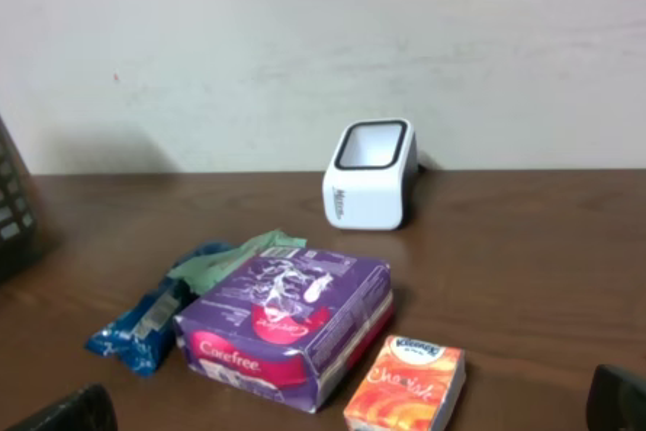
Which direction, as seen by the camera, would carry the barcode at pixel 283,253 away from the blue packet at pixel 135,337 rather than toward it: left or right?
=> Right.
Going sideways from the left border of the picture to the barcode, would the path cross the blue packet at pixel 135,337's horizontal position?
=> Yes.
